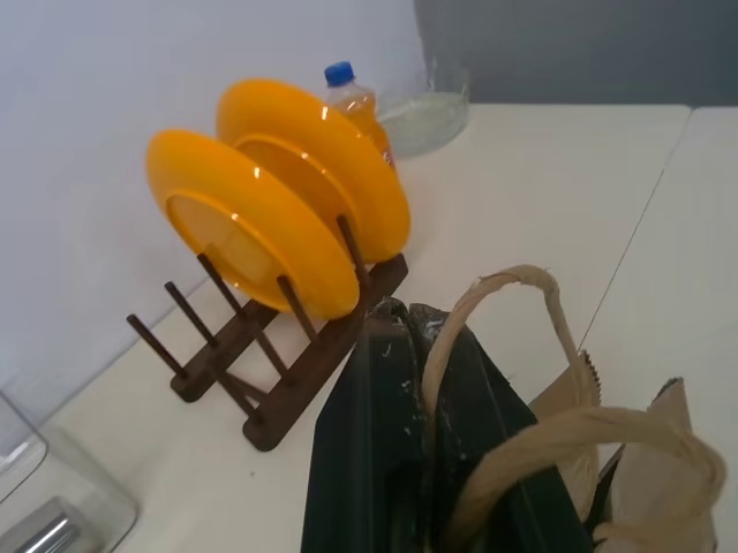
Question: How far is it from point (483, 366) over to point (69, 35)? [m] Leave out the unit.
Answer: 0.511

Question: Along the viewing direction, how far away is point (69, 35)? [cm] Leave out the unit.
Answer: 41.5

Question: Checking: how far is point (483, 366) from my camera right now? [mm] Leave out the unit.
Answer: 69

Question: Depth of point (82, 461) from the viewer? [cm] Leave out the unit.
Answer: 36.5

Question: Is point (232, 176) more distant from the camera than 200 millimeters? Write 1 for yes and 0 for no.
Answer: 1

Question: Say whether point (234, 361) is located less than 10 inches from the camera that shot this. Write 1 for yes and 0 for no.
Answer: 0

